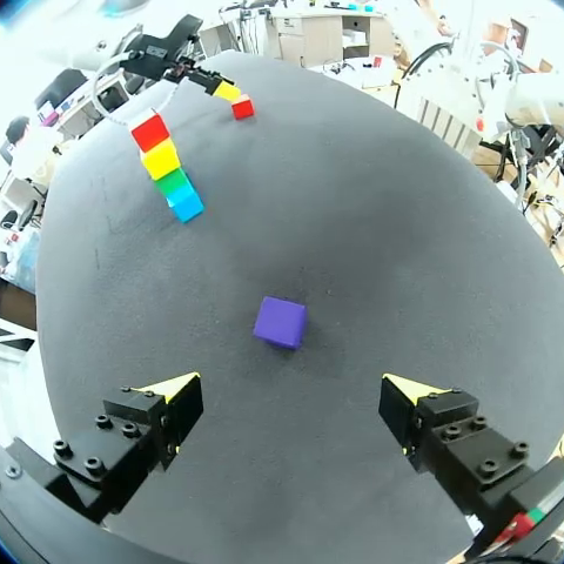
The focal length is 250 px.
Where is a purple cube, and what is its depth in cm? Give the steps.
Pixel: (281, 321)
Edges: (274, 346), (287, 299)
Apparent size = sqrt((287 - 274)**2 + (346 - 299)**2) = 49 px
Actual size ~ 3.4 cm
Depth = focal length * actual size / apparent size = 250 * 3.4 / 49 = 17.3 cm
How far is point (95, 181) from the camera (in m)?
0.330
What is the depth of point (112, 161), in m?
0.344
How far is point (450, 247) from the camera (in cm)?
20.8
